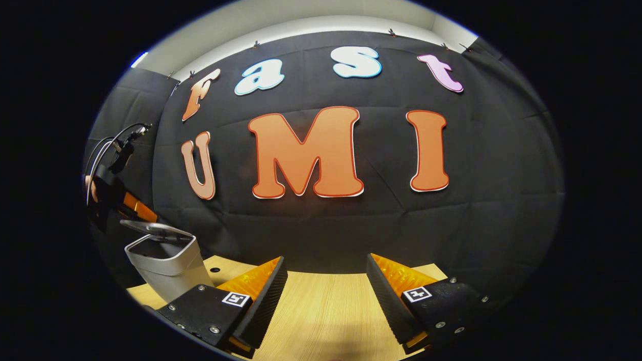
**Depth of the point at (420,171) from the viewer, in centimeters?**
Close to 43.0 cm.

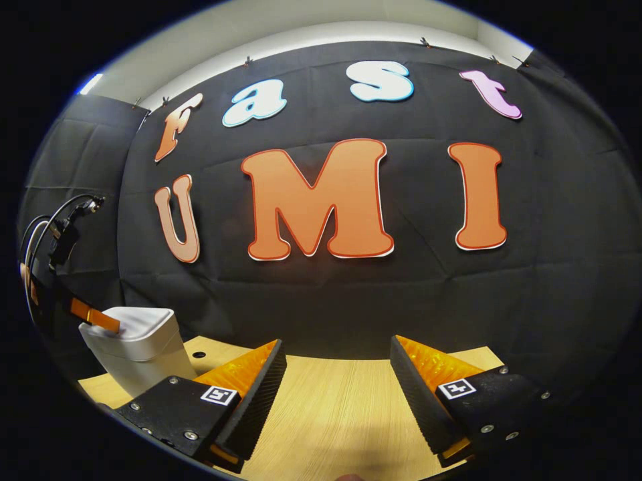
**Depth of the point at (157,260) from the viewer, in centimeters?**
Close to 64.6 cm.

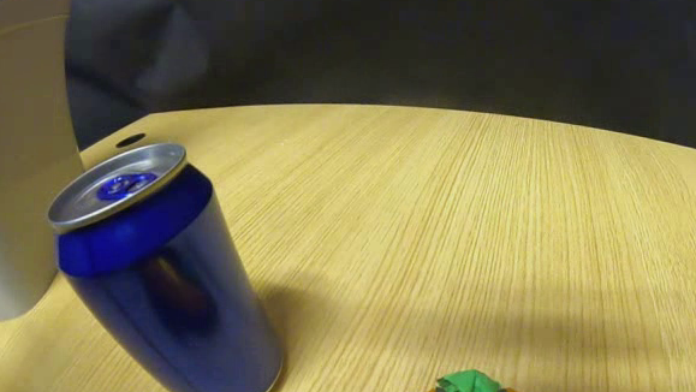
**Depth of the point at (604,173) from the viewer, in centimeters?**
Close to 27.5 cm.

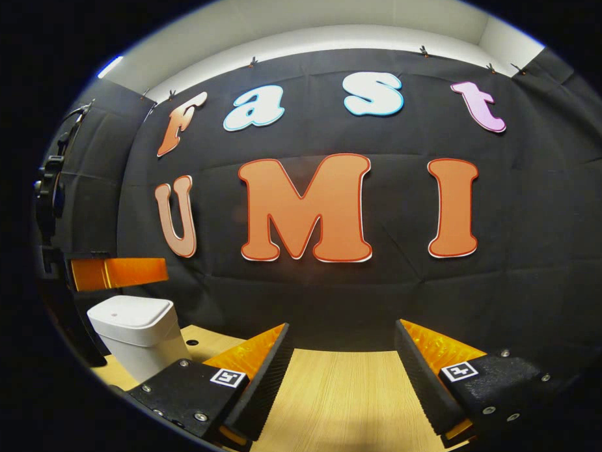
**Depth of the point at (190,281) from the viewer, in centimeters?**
Close to 66.7 cm.

